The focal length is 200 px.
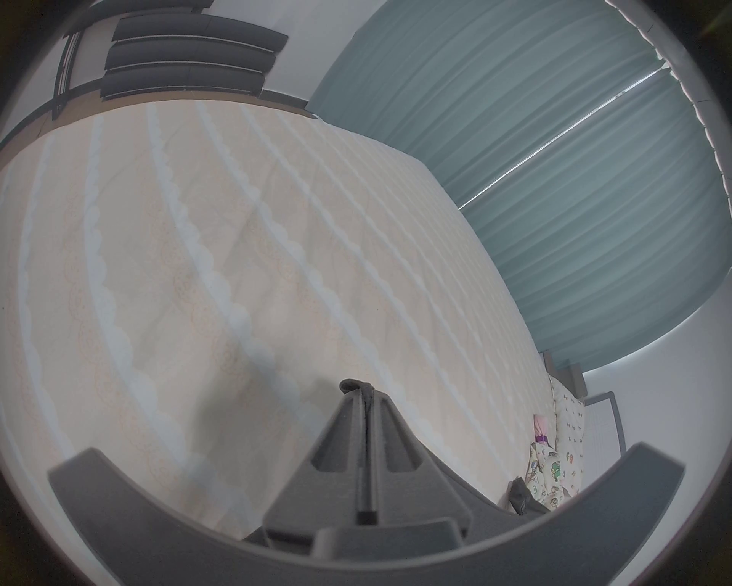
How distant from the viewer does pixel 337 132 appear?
0.404 m

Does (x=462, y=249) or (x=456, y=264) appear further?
(x=462, y=249)

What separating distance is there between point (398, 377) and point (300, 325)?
11.4 cm

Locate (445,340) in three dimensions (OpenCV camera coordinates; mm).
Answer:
(121, 72, 280)

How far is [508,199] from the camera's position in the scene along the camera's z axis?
981 millimetres

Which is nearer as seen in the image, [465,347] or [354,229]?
[354,229]

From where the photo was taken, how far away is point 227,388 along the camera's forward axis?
0.102 m

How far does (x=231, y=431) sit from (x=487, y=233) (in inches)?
57.73

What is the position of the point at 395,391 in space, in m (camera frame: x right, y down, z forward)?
(0.031, 0.099, 0.184)

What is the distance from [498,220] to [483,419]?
1.243 meters

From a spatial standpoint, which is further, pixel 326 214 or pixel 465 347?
pixel 465 347

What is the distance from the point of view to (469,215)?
1.173m

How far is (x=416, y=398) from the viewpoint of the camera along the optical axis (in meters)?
0.199

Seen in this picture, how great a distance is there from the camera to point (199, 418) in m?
0.084

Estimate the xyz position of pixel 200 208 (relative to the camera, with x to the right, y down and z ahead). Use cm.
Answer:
(-14.7, -7.6, 13.7)

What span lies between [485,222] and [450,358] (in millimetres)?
1221

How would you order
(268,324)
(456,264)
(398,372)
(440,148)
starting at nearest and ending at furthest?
(268,324)
(398,372)
(456,264)
(440,148)

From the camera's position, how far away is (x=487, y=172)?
988 mm

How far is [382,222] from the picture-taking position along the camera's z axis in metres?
0.317

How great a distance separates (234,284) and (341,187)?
23.4cm

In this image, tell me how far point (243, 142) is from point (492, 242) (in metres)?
1.397

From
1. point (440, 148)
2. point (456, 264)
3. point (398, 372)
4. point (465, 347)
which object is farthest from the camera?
point (440, 148)

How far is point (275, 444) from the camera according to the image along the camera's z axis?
0.104 m
